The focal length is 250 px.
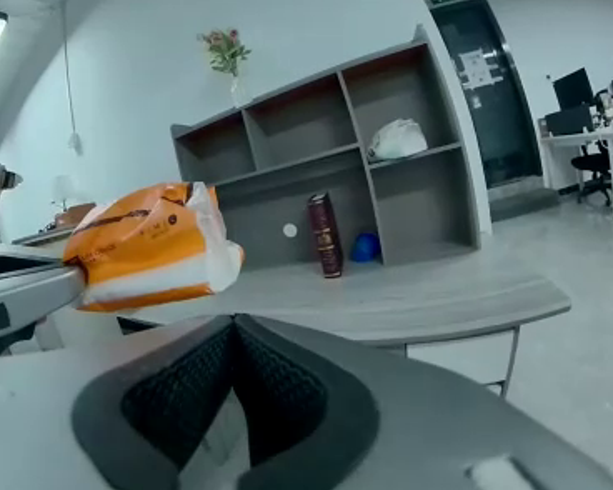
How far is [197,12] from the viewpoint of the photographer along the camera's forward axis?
70.2 centimetres

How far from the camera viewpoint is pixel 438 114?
26.51 inches

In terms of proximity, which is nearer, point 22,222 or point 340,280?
point 340,280

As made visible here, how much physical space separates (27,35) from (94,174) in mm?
1741

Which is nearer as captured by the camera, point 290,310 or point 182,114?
point 290,310

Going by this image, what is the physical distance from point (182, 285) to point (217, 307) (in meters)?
0.588

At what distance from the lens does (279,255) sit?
94.8cm

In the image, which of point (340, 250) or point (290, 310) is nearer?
point (290, 310)

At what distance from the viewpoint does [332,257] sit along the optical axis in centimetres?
71.3

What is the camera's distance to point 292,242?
36.24 inches

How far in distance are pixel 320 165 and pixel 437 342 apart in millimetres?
597

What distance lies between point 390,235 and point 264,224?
0.439 meters

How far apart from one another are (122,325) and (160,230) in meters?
1.160

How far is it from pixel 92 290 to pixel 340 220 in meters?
0.773

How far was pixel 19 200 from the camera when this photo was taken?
1529mm

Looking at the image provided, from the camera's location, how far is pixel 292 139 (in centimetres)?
80.9

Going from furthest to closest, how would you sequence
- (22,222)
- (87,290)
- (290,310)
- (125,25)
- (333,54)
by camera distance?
1. (22,222)
2. (125,25)
3. (333,54)
4. (290,310)
5. (87,290)

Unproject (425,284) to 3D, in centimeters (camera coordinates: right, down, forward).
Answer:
(27.2, 9.3, 58.5)

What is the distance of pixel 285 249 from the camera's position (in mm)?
933

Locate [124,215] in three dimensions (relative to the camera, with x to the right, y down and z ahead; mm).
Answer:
(-121, -16, 139)

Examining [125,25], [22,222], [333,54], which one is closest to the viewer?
[333,54]

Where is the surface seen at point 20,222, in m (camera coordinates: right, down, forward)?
(-3.023, -0.086, 1.618)

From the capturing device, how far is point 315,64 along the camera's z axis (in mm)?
709
